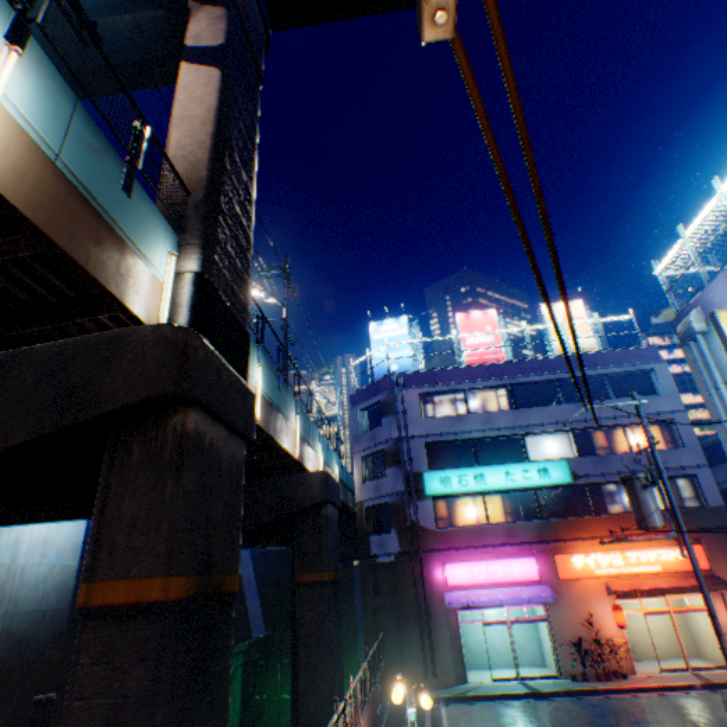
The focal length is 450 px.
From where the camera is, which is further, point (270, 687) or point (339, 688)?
point (270, 687)

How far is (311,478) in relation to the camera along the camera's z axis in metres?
20.4

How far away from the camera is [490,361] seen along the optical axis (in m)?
29.1

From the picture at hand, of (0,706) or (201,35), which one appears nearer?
(201,35)

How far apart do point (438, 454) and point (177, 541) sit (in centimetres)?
2020

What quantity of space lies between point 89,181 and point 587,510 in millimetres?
25713

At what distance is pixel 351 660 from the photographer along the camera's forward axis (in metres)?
54.0

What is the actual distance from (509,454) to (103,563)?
73.1 feet

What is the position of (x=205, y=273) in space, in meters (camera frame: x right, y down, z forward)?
(-3.40, -1.94, 9.52)

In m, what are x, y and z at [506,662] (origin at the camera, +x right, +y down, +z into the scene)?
(7.47, 15.61, 23.86)

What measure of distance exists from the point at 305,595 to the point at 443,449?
11033 millimetres

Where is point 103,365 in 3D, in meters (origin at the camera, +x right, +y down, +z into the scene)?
(-4.60, 0.03, 7.86)

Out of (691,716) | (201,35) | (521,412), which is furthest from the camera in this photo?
(521,412)

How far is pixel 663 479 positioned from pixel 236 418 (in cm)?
1365

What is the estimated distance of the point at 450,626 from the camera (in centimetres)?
2215

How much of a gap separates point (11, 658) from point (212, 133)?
17.4m

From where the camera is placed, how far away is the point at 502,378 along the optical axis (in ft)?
87.6

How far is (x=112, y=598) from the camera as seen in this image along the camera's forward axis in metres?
6.80

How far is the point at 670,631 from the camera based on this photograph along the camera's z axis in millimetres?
23629

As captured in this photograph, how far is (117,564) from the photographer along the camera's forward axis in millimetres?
6984

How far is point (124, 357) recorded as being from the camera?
7.89m

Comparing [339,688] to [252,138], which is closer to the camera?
[252,138]

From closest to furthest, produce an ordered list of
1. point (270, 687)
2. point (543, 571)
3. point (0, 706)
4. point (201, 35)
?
point (201, 35) → point (0, 706) → point (543, 571) → point (270, 687)
